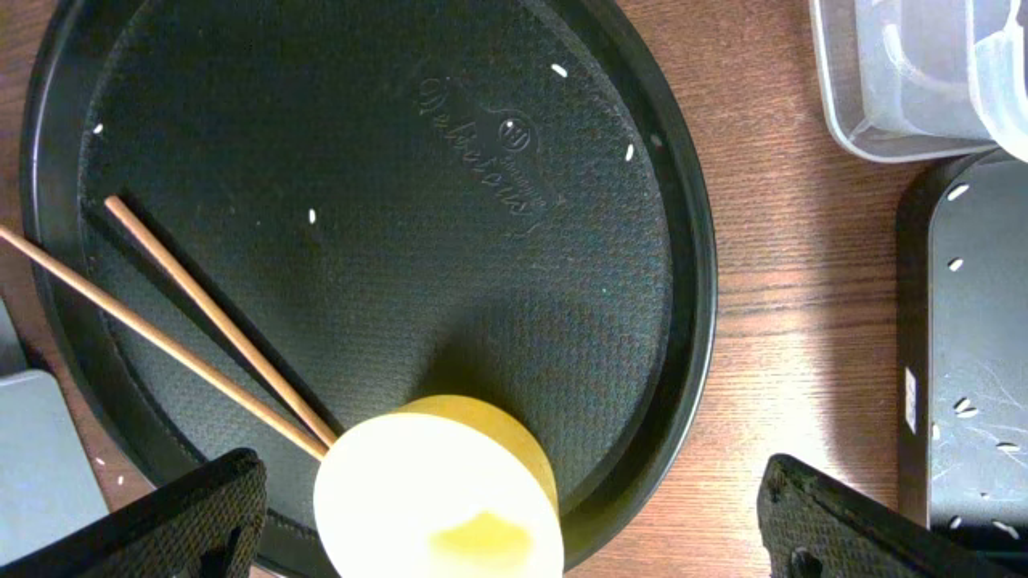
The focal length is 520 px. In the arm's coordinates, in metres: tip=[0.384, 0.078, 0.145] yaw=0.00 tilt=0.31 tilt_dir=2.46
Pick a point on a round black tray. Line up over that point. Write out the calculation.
Round black tray: at (405, 166)
Going straight down, the gripper lands at: (591, 290)
Gap right in the picture ≈ -0.088 m
Gap up in the picture ≈ 0.054 m
Picture right, in the arm's axes = (cos(yaw), sin(yaw)) = (cos(0.00), sin(0.00)) = (1.000, 0.000)
Picture up, in the arm's axes = (-sin(yaw), cos(yaw)) = (0.000, 1.000)
Move = gap right × picture right + gap up × picture up = -0.088 × (1.000, 0.000) + 0.054 × (0.000, 1.000) = (-0.088, 0.054) m
Target = tip + move = (0.384, 0.078) + (-0.088, 0.054) = (0.296, 0.132) m
Length of the move = √((-0.088)² + 0.054²) = 0.103 m
Lined up before moving (within 0.02 m)? 0.103 ≥ 0.02, so no
